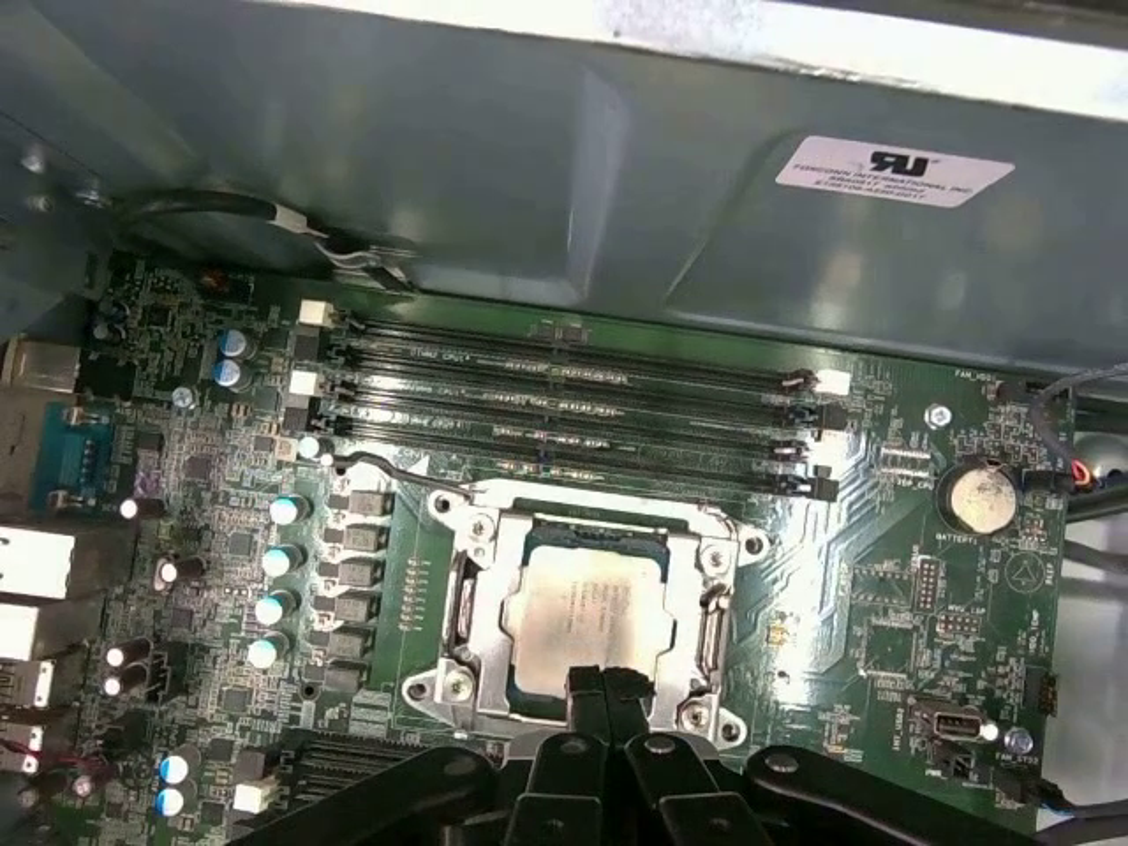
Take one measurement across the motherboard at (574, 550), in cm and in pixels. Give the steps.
Real size ≈ 28.3 cm
Edges: (104, 550), (1060, 550)
Size in pixels = 1060 - 104 = 956 px
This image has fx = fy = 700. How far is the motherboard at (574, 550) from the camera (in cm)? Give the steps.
Distance from the camera = focal length × real size / size in pixels = 700 × 28.3 / 956 = 20.7 cm
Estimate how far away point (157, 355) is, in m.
0.21
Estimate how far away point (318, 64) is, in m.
0.10
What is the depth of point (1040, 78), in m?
0.07
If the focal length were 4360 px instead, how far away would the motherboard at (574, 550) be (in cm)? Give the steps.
Distance from the camera = focal length × real size / size in pixels = 4360 × 28.3 / 956 = 129.1 cm
